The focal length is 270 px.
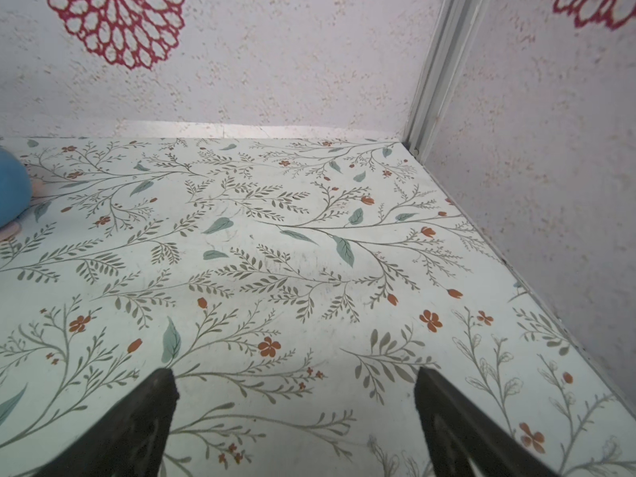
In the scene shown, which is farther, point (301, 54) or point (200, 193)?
point (301, 54)

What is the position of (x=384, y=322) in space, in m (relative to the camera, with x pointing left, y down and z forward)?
(-0.050, 0.061, 0.213)

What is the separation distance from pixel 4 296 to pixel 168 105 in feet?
1.078

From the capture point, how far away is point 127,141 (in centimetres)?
37.0

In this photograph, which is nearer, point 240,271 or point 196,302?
point 196,302

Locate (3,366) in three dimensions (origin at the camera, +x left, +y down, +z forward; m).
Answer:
(0.203, 0.077, 0.156)

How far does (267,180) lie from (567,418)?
12.61 inches

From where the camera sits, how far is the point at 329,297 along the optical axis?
0.733 feet

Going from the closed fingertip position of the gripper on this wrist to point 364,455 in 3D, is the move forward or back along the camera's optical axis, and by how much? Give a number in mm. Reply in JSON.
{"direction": "forward", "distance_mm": 58}

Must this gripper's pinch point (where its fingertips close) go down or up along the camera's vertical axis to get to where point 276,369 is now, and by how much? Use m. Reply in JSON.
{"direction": "down", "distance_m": 0.033}

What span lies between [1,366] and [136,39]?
0.393m

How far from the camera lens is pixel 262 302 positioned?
0.212m

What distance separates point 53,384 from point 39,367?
1.7cm

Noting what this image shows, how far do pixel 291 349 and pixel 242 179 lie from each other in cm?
21.7

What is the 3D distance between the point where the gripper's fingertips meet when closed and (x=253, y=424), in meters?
0.085

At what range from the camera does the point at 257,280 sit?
8.91 inches

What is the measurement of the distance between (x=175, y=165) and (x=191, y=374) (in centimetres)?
26.6

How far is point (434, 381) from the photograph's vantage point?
0.090 meters

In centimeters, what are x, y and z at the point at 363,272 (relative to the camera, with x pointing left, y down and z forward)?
(-4.0, 2.8, 24.7)

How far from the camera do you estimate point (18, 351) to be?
163mm

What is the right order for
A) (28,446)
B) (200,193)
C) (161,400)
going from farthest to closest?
1. (200,193)
2. (28,446)
3. (161,400)

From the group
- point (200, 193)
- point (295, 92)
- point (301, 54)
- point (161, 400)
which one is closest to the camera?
point (161, 400)

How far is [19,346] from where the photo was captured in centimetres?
16.5

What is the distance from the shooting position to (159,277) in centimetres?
21.6

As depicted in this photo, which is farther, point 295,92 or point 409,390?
point 295,92

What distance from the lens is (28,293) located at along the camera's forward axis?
19.1 cm

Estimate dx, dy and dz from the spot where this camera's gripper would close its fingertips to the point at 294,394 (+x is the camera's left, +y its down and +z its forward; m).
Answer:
(0.008, 0.043, 0.074)
